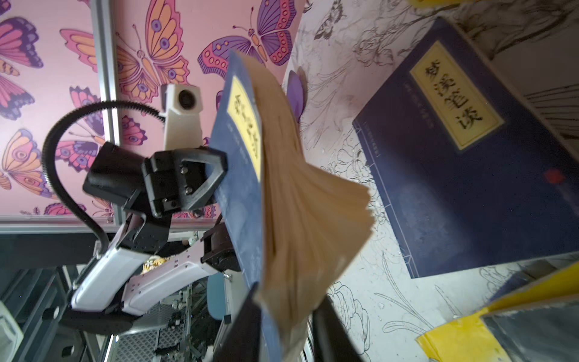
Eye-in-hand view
Someone directly in front of the camera, looking back at it, wants to face the book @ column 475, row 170. Should they turn left or right? -> Left.
When laying out callouts, which side of the book, left or right, is farther from the gripper? -> Right.
